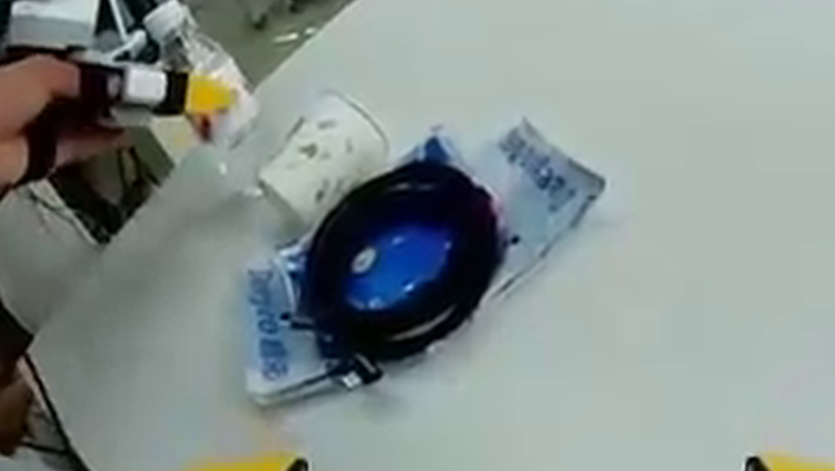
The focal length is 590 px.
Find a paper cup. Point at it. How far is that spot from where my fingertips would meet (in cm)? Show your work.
Where the fingertips would meet: pixel (559, 440), depth ≈ 12.8 cm
Paper cup: pixel (334, 147), depth ≈ 38.2 cm
Ahead = object depth − fingertip depth = 38.2 − 12.8 = 25.4 cm
Right of the fingertips ≈ -12.8 cm
Down from the fingertips ≈ -9.0 cm
Total distance = √(ahead² + right² + down²) = √(25.4² + (-12.8)² + (-9.0)²) = 29.8 cm
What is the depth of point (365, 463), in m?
0.24
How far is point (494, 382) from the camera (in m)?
0.26
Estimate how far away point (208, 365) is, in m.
0.33
